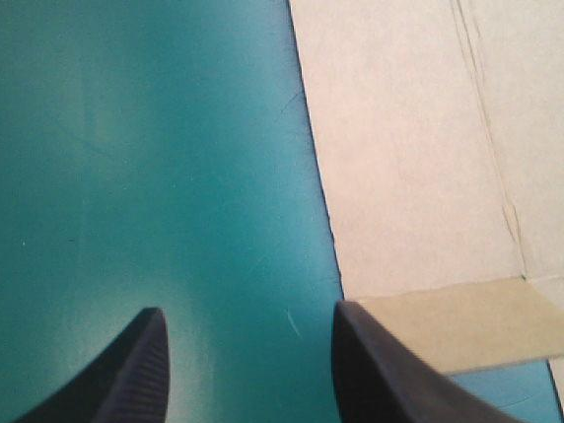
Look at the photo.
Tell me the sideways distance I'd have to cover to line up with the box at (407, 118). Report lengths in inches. 3.9 inches right.
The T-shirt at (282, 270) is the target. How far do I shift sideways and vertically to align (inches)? I'd need a view that shows the T-shirt, and this one doesn't.
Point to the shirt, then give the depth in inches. I can't spot any shirt.
